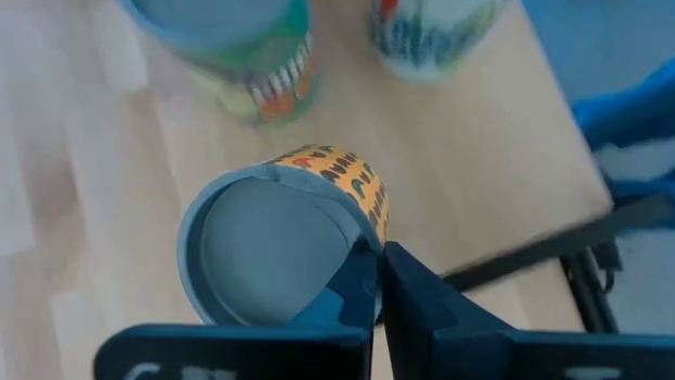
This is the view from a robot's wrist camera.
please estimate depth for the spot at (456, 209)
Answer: 190 millimetres, roughly.
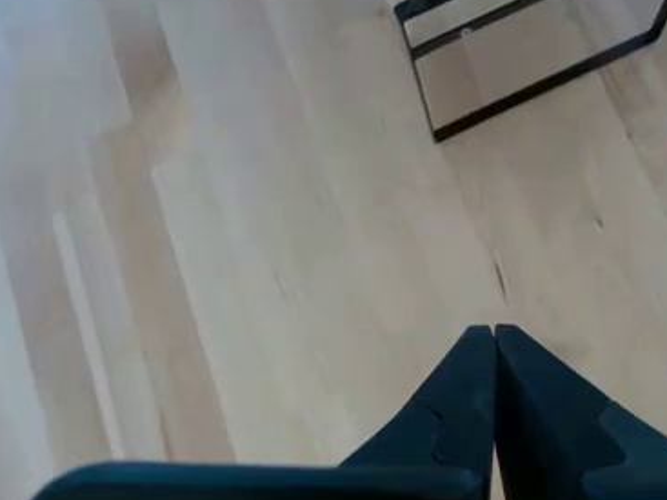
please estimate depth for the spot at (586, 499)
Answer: 54 millimetres, roughly.
